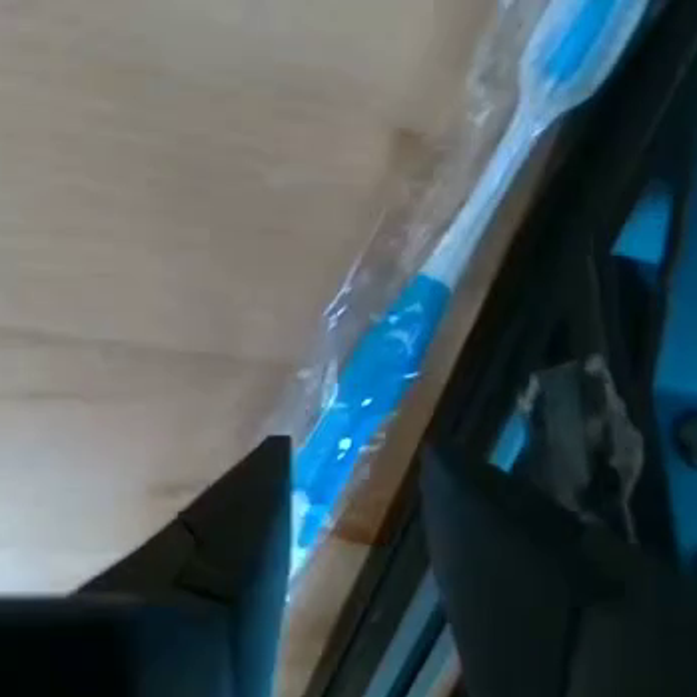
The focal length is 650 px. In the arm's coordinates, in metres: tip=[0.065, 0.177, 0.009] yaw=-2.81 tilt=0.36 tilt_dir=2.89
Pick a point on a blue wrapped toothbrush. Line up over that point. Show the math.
Blue wrapped toothbrush: pixel (364, 380)
Where the gripper would land: (319, 390)
Offset right in the image ≈ 0.009 m
Offset up in the image ≈ 0.002 m
Image right, in the arm's axes = (cos(yaw), sin(yaw)) = (cos(-2.81), sin(-2.81)) = (-0.946, -0.326)
Image up, in the arm's axes = (-sin(yaw), cos(yaw)) = (0.326, -0.946)
Move = offset right × image right + offset up × image up = 0.009 × (-0.946, -0.326) + 0.002 × (0.326, -0.946) = (-0.008, -0.005) m
Goal = tip + move = (0.065, 0.177) + (-0.008, -0.005) = (0.057, 0.172) m
Length of the move = √((-0.008)² + (-0.005)²) = 0.009 m
Lined up before moving (within 0.02 m)? 0.009 < 0.02, so yes
